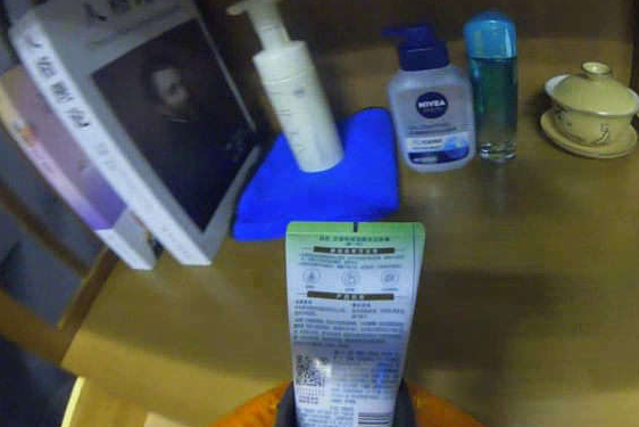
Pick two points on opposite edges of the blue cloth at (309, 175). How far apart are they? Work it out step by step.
Actual span: about 13.7 cm
Endpoints: (245, 187), (396, 159)
Span in the image = sqrt((396 - 245)^2 + (187 - 159)^2) = 154 px
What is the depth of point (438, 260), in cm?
22.8
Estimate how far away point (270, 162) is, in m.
0.348
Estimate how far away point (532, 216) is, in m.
0.230
